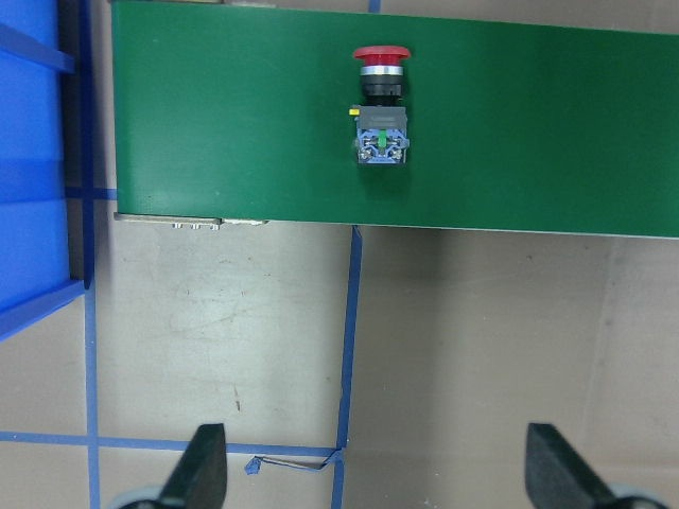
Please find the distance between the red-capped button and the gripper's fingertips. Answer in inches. 11 inches in a straight line.
